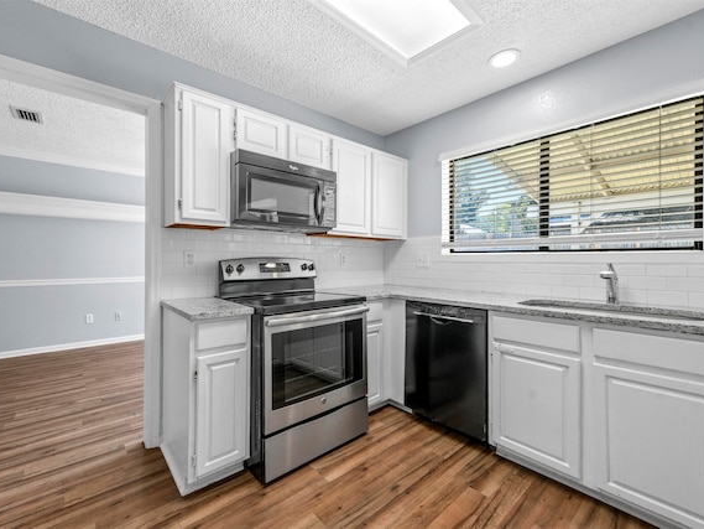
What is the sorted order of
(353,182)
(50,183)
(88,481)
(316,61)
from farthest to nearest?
1. (50,183)
2. (353,182)
3. (316,61)
4. (88,481)

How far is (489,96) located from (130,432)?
3.71 m

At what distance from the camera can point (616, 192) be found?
2.24 metres

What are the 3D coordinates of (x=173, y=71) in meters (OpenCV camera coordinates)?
(-1.20, -1.29, 2.27)

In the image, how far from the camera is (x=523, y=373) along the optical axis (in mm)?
1991

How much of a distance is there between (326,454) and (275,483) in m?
0.38

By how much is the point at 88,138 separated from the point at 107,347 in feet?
9.03

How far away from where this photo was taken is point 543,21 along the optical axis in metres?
1.96

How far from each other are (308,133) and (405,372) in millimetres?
1971

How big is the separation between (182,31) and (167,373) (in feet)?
6.81

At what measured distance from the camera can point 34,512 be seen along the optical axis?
1.62 meters

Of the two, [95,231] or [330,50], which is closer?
[330,50]

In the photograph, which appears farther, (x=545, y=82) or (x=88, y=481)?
(x=545, y=82)

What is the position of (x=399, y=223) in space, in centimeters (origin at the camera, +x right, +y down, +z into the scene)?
(45, -39, 330)

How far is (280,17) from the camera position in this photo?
6.24ft

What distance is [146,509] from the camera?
164cm

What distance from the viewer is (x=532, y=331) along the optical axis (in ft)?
6.38

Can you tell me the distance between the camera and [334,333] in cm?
223

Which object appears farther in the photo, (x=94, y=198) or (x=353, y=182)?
(x=94, y=198)

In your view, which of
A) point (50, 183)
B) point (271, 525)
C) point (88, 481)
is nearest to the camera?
point (271, 525)

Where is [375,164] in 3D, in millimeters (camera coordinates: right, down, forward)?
(206, -895, 3074)

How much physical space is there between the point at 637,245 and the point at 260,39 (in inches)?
104

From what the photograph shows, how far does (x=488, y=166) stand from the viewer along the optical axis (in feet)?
9.46
